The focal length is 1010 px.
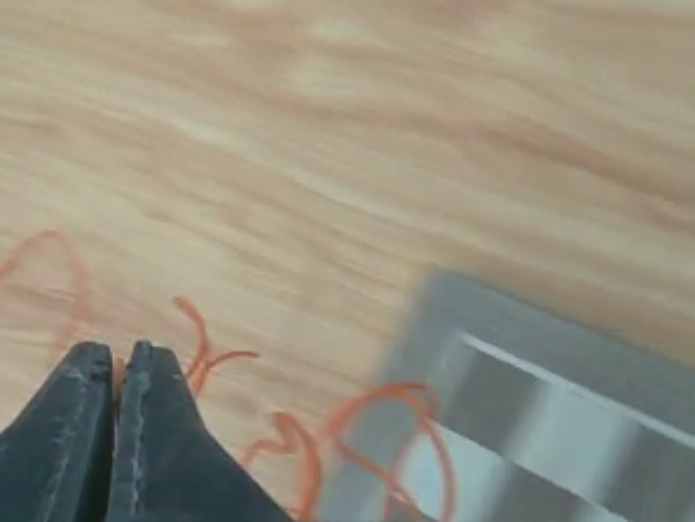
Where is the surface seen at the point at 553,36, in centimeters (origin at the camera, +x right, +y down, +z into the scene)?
(8.0, -9.1, 43.0)

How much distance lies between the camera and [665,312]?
394mm

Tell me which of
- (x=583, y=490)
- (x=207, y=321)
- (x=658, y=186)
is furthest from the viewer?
(x=207, y=321)

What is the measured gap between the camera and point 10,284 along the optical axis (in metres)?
0.465

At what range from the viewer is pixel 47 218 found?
1.537ft

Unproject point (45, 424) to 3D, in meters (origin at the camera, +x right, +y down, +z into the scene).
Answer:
(-0.033, 0.018, 0.105)

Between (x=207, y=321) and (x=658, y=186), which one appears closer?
(x=658, y=186)

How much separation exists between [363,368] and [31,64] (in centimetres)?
23.4

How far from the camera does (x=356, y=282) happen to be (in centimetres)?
42.4

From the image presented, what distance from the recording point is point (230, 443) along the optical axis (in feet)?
1.376

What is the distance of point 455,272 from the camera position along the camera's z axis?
1.362 ft

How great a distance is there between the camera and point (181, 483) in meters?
0.090

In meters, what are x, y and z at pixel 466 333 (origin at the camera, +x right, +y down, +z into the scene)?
(0.041, 0.027, 0.384)

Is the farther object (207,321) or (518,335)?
(207,321)

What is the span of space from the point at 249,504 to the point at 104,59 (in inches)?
16.89

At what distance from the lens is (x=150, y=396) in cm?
11.6

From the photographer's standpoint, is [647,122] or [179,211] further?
[179,211]

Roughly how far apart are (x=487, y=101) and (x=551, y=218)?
0.056 meters

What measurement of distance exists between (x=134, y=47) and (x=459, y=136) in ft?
0.542

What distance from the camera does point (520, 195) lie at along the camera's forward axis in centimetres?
41.6

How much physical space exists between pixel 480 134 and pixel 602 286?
0.078 m

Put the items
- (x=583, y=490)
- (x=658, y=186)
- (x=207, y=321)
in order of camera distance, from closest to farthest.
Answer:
(x=583, y=490) → (x=658, y=186) → (x=207, y=321)

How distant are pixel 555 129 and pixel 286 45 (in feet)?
0.407
